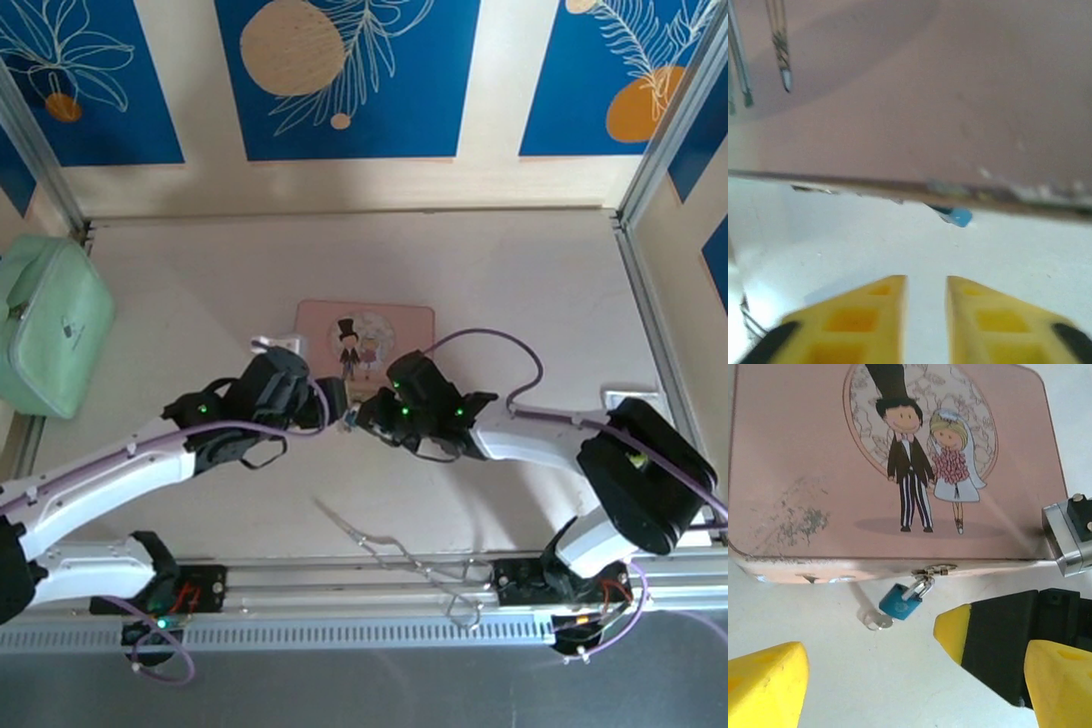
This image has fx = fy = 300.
1. how far r the fingers from the padlock seen at (958, 218)
I need it in m. Tell me briefly.
0.050 metres from the fingertips.
